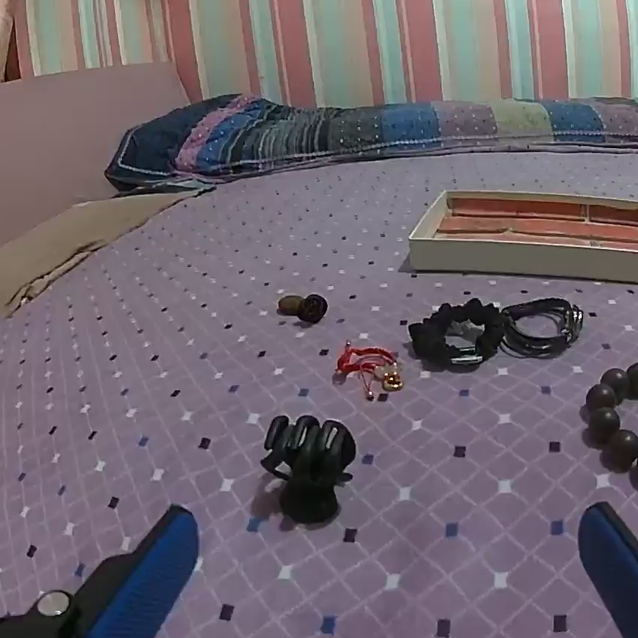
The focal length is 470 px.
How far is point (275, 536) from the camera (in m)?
0.230
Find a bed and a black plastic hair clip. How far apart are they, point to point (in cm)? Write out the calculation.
Bed: pixel (384, 629), depth ≈ 18.5 cm
Black plastic hair clip: pixel (308, 464), depth ≈ 22.3 cm
Gap in the image plane ≈ 7.9 cm
Depth gap = 22.3 − 18.5 = 3.8 cm
Straight-line distance = √(gap in the image plane² + depth gap²) = √(7.9² + 3.8²) = 8.8 cm
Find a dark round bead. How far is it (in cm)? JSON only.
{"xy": [305, 307], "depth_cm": 39.0}
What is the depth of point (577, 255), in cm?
42.7
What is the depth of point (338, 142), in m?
1.243
